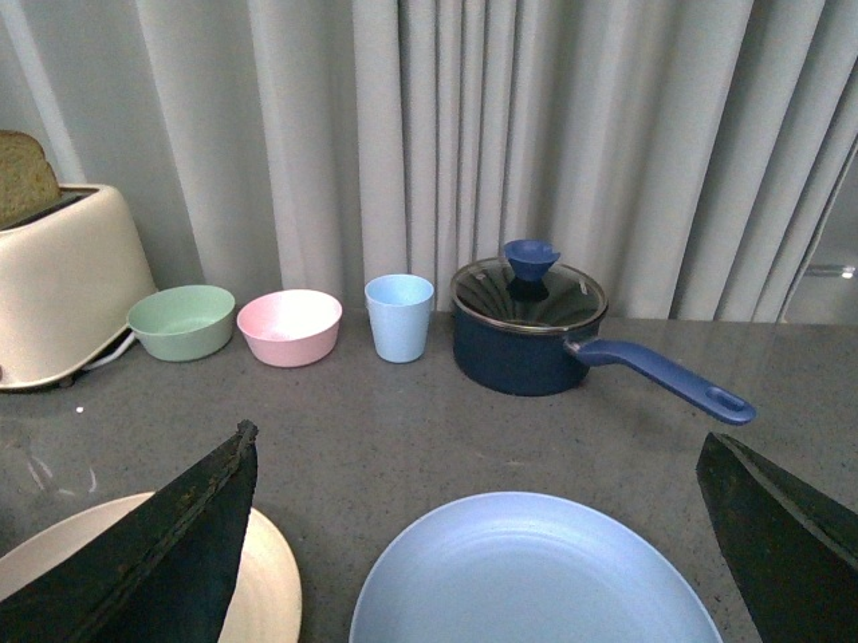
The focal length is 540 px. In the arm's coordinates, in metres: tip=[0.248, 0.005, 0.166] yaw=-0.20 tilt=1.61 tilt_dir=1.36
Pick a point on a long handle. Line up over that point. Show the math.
Long handle: at (719, 402)
Spot straight below the gripper: below the image
Offset right in the image ≈ 0.212 m
Offset up in the image ≈ 0.256 m
Image right, in the arm's axes = (cos(yaw), sin(yaw)) = (cos(-0.20), sin(-0.20)) = (0.980, -0.199)
Image up, in the arm's axes = (-sin(yaw), cos(yaw)) = (0.199, 0.980)
Move = offset right · image right + offset up · image up = 0.212 · (0.980, -0.199) + 0.256 · (0.199, 0.980) = (0.259, 0.209) m
New position = tip + move = (0.248, 0.005) + (0.259, 0.209) = (0.507, 0.214) m
Length of the move = √(0.259² + 0.209²) = 0.333 m
Lined up before the move (within 0.02 m)? 0.333 ≥ 0.02, so no
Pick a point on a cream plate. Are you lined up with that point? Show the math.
Cream plate: at (263, 612)
Spot straight below the gripper: below the image
Offset right in the image ≈ -0.115 m
Offset up in the image ≈ 0.132 m
Image right, in the arm's axes = (cos(yaw), sin(yaw)) = (cos(-0.20), sin(-0.20)) = (0.980, -0.199)
Image up, in the arm's axes = (-sin(yaw), cos(yaw)) = (0.199, 0.980)
Move = offset right · image right + offset up · image up = -0.115 · (0.980, -0.199) + 0.132 · (0.199, 0.980) = (-0.086, 0.152) m
New position = tip + move = (0.248, 0.005) + (-0.086, 0.152) = (0.162, 0.157) m
Length of the move = √((-0.086)² + 0.152²) = 0.175 m
Lined up (within 0.02 m)? 0.175 ≥ 0.02, so no
